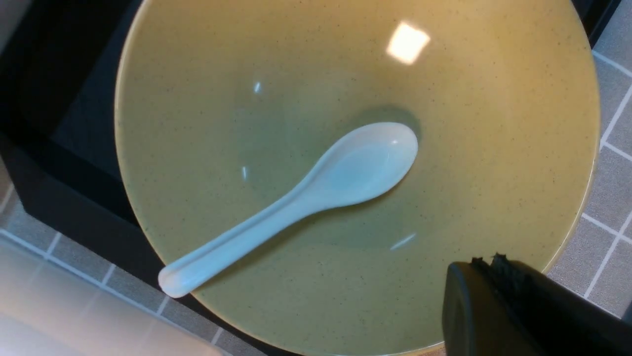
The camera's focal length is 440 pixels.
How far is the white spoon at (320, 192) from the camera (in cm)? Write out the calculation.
Real size ≈ 15.8 cm
Opposite edges: (167, 295), (413, 131)
Size in pixels = √((413 − 167)² + (295 − 131)²) = 296 px
Distance = focal length × real size / size in pixels = 440 × 15.8 / 296 = 23.5 cm
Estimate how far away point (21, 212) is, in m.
0.286
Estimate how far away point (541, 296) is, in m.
0.095
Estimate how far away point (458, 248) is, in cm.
23.6
